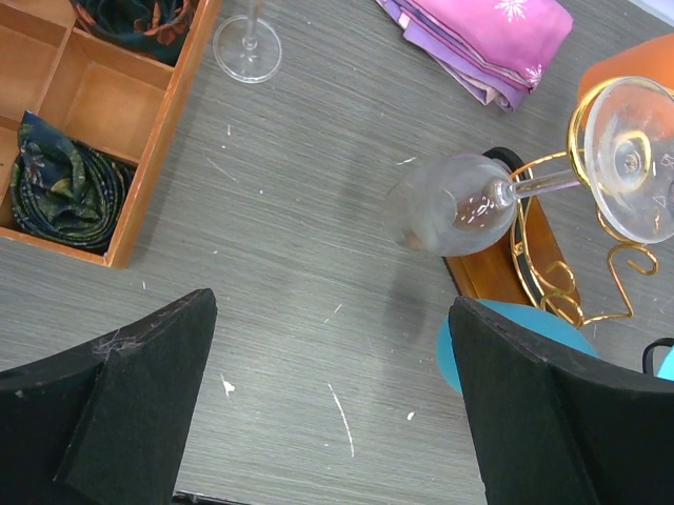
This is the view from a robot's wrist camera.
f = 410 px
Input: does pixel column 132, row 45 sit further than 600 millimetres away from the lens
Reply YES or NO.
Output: NO
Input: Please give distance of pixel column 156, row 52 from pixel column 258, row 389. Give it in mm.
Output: 308
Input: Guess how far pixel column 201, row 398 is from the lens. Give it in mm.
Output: 379
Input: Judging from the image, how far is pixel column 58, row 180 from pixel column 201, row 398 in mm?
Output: 219
